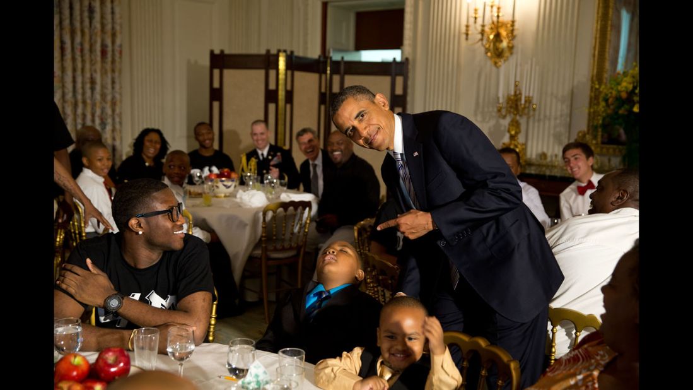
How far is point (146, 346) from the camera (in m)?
1.739
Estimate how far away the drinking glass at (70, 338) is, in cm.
174.8
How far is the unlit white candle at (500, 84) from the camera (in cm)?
702.7
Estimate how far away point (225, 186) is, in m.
5.258
